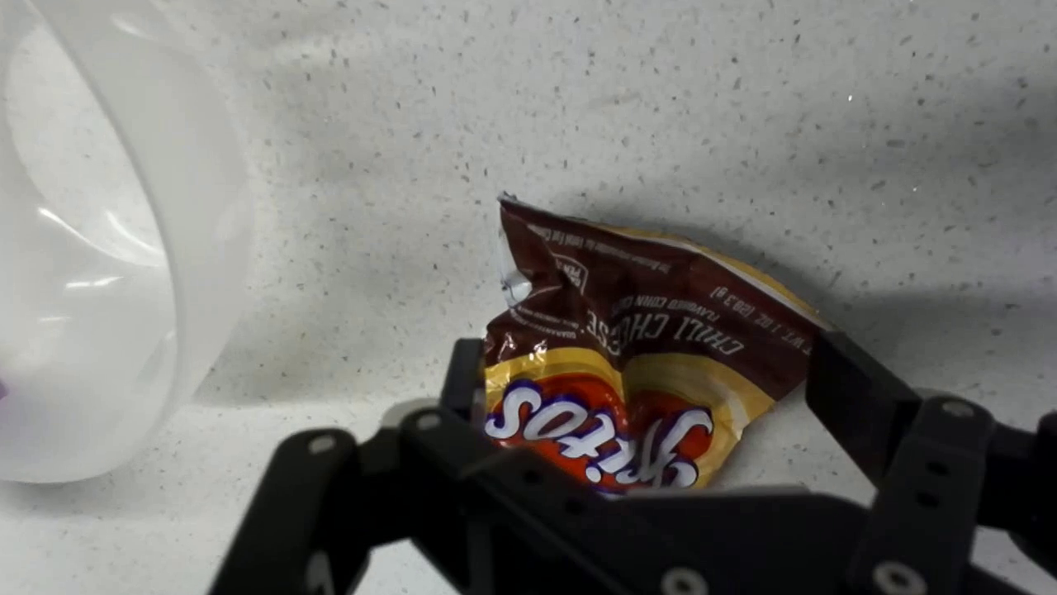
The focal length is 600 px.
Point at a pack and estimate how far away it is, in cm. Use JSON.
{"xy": [611, 280], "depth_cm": 19.3}
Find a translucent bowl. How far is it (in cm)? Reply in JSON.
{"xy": [201, 273], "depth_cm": 17.3}
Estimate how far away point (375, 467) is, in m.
0.112
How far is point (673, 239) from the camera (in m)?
0.209
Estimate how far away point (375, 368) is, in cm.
27.5
